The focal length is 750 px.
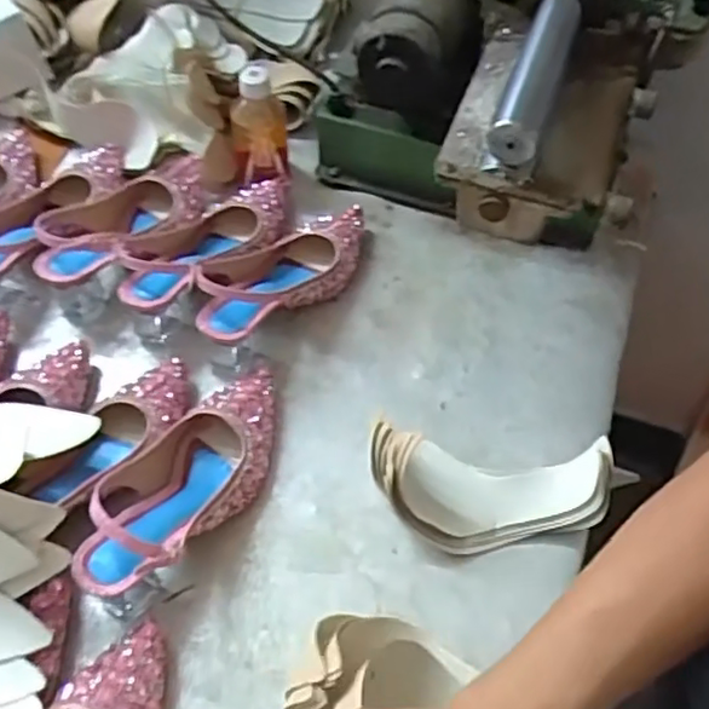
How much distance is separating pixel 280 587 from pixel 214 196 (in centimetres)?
43.0

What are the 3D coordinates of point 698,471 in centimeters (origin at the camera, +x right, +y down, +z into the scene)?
(17.3, 5.9, 37.7)

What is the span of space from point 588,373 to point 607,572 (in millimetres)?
345

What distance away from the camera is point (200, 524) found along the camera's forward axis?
0.569 m

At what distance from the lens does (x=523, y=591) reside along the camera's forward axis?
595mm

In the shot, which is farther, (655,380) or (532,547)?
(655,380)

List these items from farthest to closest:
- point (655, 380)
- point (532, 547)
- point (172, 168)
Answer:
point (655, 380) > point (172, 168) > point (532, 547)

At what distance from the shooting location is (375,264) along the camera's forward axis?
76.7cm

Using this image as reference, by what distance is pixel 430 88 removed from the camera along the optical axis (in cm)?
72.9

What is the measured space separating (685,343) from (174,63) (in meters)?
0.843

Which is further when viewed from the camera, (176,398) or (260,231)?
(260,231)

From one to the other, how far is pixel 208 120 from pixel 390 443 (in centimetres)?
42.5

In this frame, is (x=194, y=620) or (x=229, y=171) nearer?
(x=194, y=620)

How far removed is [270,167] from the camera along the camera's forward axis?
0.819m

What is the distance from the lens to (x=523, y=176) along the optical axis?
54.3 cm

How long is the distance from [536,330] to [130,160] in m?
0.462

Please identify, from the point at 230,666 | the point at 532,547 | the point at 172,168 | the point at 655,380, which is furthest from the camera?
the point at 655,380

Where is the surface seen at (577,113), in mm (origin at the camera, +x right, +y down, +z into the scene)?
(173, -187, 581)

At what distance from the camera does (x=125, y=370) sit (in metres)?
0.695

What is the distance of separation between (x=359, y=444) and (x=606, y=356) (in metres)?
0.252

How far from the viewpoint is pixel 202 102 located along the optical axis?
78.9 cm

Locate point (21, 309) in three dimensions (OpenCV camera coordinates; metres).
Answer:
(-0.326, -0.044, 0.734)

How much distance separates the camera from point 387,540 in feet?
1.991
